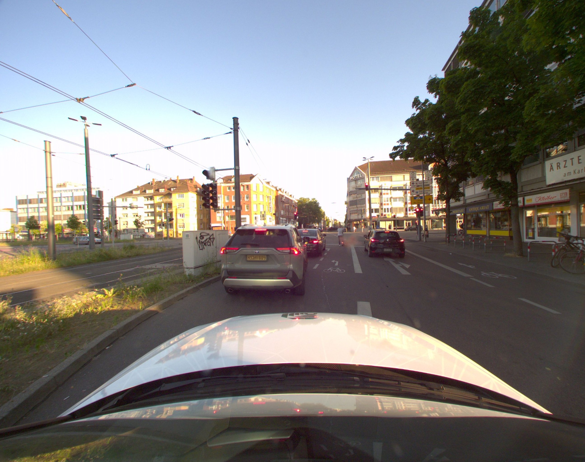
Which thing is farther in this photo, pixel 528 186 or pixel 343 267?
pixel 528 186

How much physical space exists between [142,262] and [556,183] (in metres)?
20.8

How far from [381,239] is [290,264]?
7797 mm

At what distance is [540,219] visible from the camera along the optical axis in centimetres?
1473

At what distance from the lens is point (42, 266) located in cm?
1018

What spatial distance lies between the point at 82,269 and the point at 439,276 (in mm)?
14096

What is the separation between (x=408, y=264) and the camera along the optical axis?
9.05m

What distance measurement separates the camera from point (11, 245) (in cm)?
4217

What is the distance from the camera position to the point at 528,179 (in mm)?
14429

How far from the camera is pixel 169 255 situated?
46.1ft

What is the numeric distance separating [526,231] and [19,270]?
90.9 feet

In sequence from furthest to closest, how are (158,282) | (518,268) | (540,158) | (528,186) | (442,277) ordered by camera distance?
(528,186) > (540,158) > (518,268) > (442,277) > (158,282)

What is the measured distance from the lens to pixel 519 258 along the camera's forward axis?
9243mm

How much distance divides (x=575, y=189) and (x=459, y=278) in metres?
10.7

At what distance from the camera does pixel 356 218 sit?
67.1 m

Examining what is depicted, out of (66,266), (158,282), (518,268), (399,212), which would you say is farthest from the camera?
(399,212)

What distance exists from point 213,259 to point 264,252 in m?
3.66

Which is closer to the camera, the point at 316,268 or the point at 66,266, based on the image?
the point at 316,268

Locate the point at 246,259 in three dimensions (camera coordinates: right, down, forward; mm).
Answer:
(-1024, 605, 4430)

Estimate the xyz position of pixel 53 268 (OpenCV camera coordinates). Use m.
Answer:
(-11.09, 1.73, 10.01)

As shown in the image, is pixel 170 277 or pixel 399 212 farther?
pixel 399 212

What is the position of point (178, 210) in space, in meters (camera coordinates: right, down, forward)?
(-38.91, -6.27, 72.23)

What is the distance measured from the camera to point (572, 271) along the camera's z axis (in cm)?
671
